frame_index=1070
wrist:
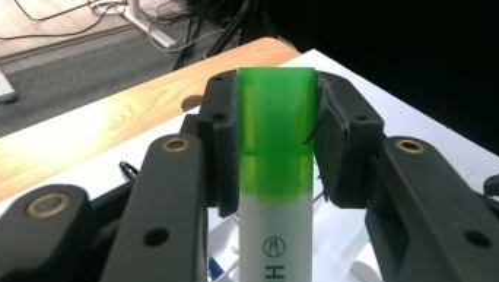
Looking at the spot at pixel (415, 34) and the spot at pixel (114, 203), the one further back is the spot at pixel (415, 34).
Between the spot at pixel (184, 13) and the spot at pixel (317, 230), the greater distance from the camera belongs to the spot at pixel (184, 13).
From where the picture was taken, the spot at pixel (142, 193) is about 0.062 m away.
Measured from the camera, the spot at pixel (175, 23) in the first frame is 1.804 m away.
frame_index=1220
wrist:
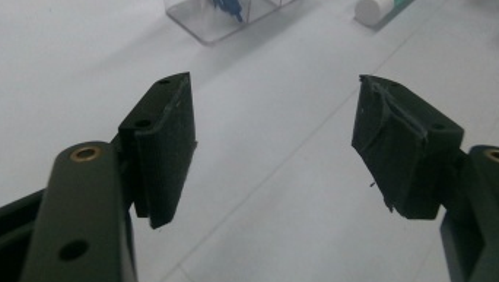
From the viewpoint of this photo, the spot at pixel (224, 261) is 0.160 m away.
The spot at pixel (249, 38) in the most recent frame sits 0.254 m from the camera.
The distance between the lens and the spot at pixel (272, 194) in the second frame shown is 0.182 m.
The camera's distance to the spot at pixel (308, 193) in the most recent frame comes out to 0.184 m.
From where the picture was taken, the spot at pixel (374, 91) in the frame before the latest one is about 0.494 m away.
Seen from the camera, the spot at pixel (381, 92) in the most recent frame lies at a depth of 0.096 m.
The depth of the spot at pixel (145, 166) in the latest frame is 0.080 m.
